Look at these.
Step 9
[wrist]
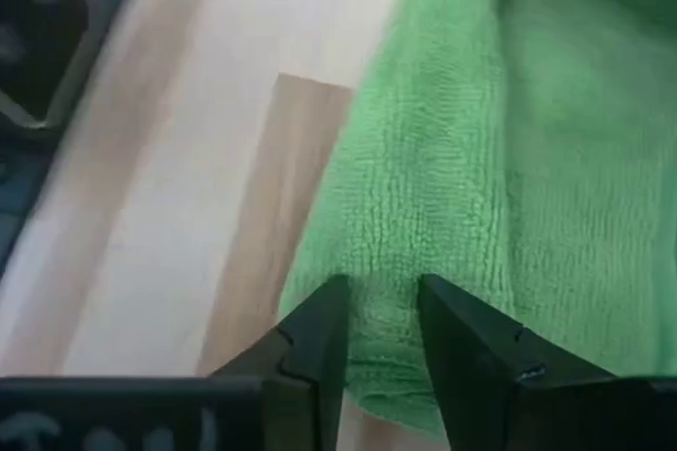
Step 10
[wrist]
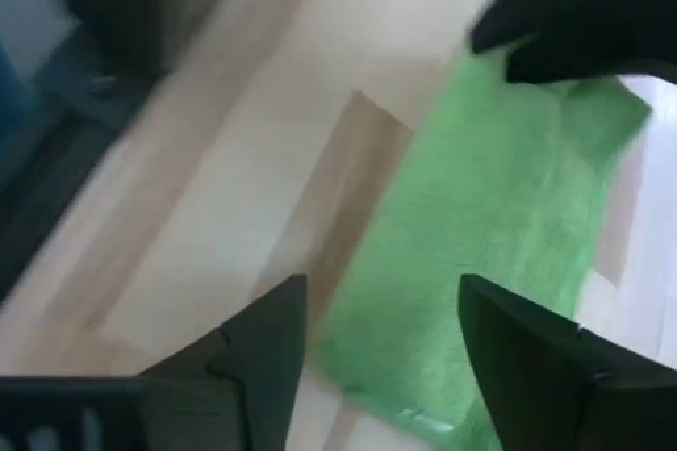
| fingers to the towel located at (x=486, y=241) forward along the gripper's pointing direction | 65 mm |
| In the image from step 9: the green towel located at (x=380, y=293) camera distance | 107 mm |
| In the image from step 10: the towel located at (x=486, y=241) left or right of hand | right |
